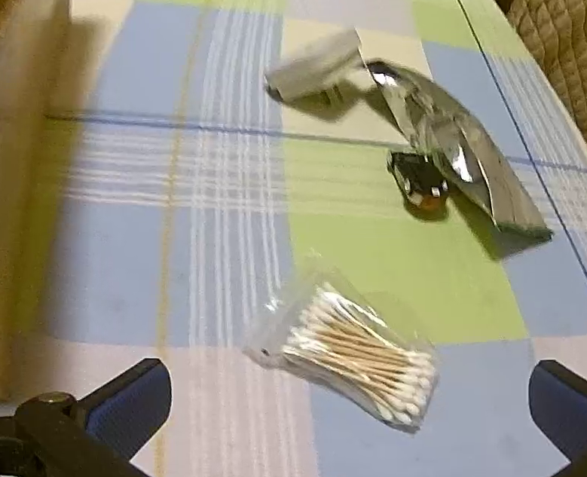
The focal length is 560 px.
### How far does the camera sit from the point at (x=561, y=311)?
[1] 21.2 centimetres
[2] 98.1 centimetres
[3] 58.9 centimetres
[4] 35.4 centimetres
4

### Depth of the point at (x=207, y=1) from the viewer?
[1] 72.1 centimetres
[2] 35.5 centimetres
[3] 50.6 centimetres
[4] 24.9 centimetres
3

### At what distance from the camera does the point at (x=32, y=160) appear?
[1] 70.7 centimetres
[2] 47.7 centimetres
[3] 32.2 centimetres
[4] 21.7 centimetres
3

### What's the distance from my viewpoint to the point at (x=504, y=168)?
[1] 36.8 centimetres
[2] 63.2 centimetres
1

